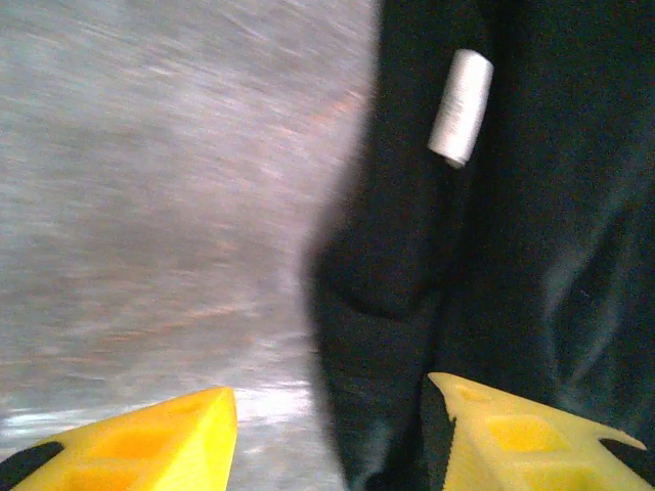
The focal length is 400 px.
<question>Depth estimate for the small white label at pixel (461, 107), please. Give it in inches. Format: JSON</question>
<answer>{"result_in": 5.0}</answer>
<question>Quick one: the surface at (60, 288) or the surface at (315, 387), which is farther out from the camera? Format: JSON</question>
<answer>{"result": "surface at (315, 387)"}</answer>
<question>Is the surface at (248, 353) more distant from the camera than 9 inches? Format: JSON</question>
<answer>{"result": false}</answer>
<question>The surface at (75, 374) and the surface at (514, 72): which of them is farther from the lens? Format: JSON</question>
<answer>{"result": "surface at (514, 72)"}</answer>
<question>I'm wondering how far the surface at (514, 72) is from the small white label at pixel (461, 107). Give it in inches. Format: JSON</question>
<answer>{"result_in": 0.9}</answer>
